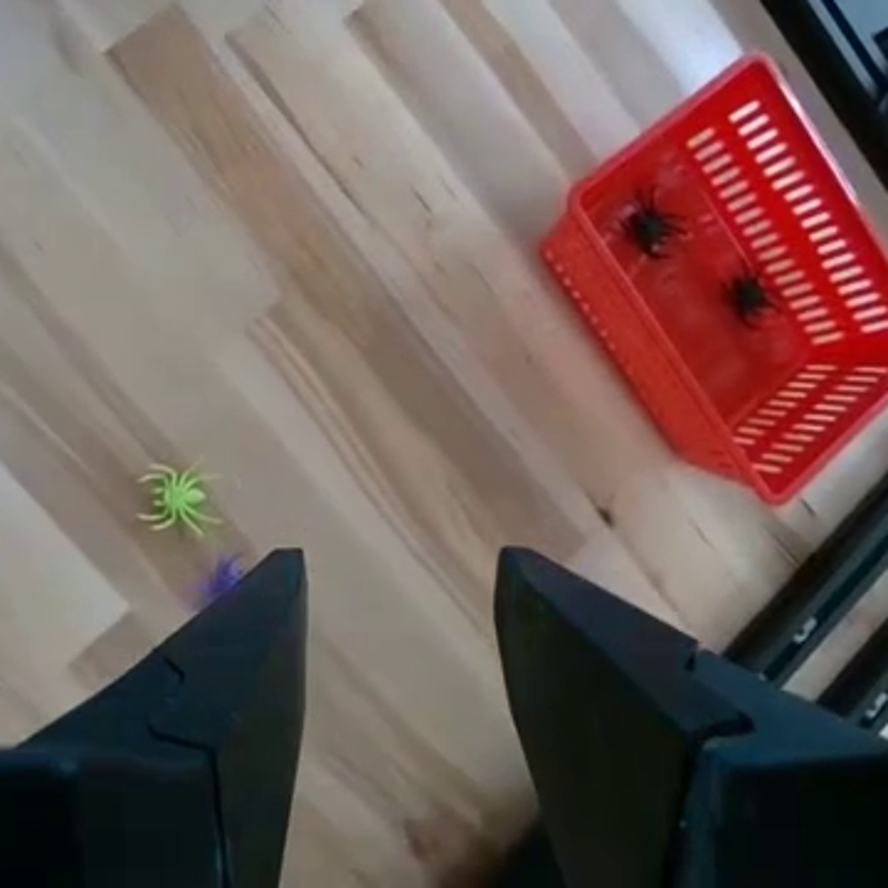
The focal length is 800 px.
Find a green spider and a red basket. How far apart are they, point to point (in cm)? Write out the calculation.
Green spider: pixel (178, 501), depth ≈ 32.0 cm
Red basket: pixel (758, 267), depth ≈ 38.1 cm
Difference in the image plane ≈ 28.6 cm
Depth difference = 38.1 - 32.0 = 6.1 cm
Distance = sqrt(difference in the image plane^2 + depth difference^2) = sqrt(28.6^2 + 6.1^2) = 29.2 cm
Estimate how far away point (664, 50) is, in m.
0.378
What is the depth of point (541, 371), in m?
0.360
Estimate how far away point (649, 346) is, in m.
0.321
